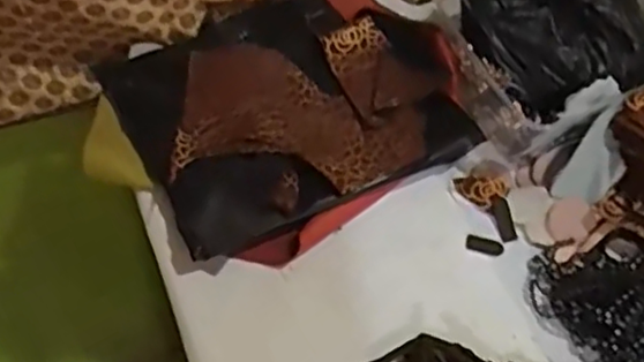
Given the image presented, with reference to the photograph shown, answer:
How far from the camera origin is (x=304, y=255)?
538mm

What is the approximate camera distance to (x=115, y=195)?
910 millimetres

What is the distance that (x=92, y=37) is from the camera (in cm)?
64.9

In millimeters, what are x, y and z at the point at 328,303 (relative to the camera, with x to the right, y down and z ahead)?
(4, 87, 519)

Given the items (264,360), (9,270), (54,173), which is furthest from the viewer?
(9,270)

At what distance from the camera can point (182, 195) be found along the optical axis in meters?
0.53

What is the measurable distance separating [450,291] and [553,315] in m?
0.07

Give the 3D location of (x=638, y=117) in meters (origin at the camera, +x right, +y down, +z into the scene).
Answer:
(0.233, -0.047, 0.557)

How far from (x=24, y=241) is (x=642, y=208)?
2.248ft

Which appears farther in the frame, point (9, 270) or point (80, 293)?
point (80, 293)

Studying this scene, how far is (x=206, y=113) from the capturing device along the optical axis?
0.58 metres

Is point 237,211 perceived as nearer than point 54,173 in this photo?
Yes

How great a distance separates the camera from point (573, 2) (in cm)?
56.7

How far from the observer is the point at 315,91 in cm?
60.6

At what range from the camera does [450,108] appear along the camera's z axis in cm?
58.4

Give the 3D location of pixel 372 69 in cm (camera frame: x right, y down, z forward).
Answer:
(4.1, -9.3, 61.6)

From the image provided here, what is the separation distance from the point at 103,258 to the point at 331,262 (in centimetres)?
54.8

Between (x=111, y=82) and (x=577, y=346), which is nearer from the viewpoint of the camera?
(x=577, y=346)

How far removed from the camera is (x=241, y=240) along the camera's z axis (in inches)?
20.61

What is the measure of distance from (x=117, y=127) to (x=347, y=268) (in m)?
0.21

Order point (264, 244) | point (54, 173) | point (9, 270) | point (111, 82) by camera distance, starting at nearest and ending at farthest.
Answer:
point (264, 244)
point (111, 82)
point (54, 173)
point (9, 270)

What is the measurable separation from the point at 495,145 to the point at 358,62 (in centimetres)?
13.4

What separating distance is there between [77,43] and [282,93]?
0.666 feet
